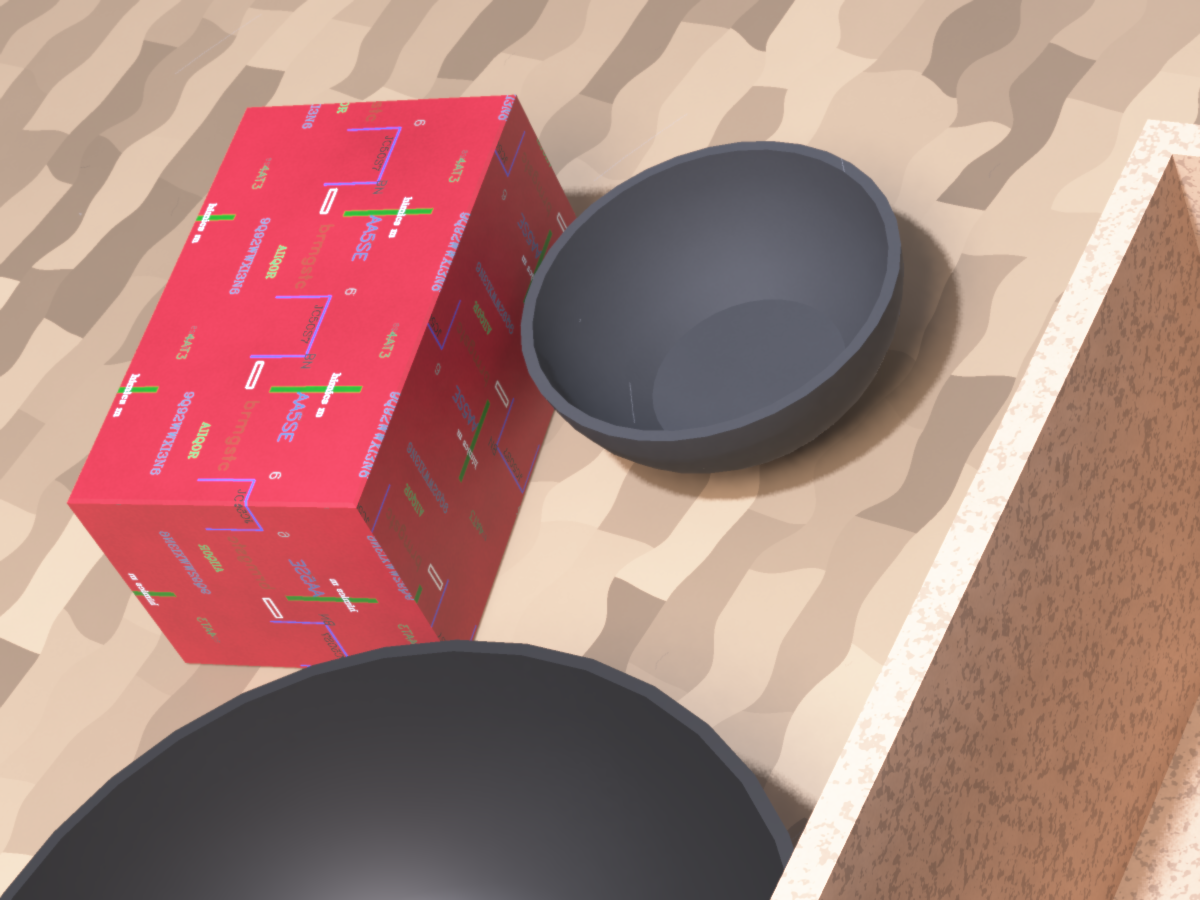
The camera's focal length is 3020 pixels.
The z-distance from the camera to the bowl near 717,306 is seventy-six centimetres.
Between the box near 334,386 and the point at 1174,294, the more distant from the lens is the box near 334,386.
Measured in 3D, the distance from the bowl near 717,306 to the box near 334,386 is eleven centimetres.
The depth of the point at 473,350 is seventy-two centimetres.
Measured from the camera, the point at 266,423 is seventy centimetres away.
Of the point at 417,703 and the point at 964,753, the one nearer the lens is the point at 964,753.
